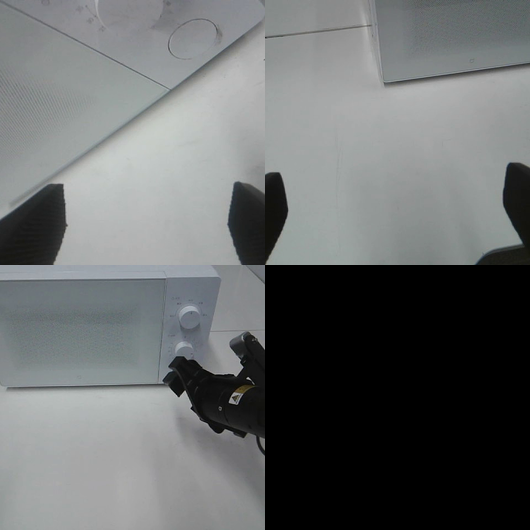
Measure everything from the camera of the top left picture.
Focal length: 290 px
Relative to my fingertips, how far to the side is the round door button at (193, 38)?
Right by 3.7 cm.
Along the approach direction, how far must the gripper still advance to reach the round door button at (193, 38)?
About 12.1 cm.
